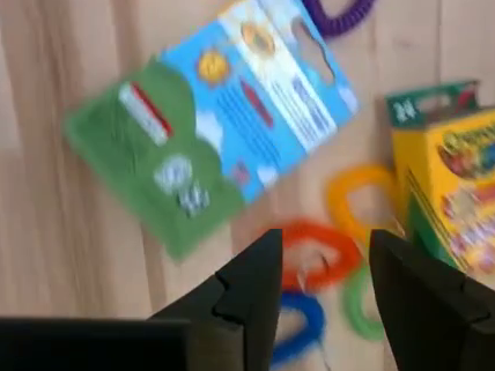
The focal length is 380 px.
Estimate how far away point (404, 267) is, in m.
0.080
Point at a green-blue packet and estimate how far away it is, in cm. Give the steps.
Position in the image: (212, 113)
Endpoints: (115, 195), (320, 34)
Size in pixels = √((320 - 115)² + (195 - 34)²) = 261 px
Actual size ≈ 11.3 cm
Distance from the camera = focal length · actual size / size in pixels = 380 · 11.3 / 261 = 16.5 cm
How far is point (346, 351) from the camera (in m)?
0.231
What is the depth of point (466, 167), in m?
0.196
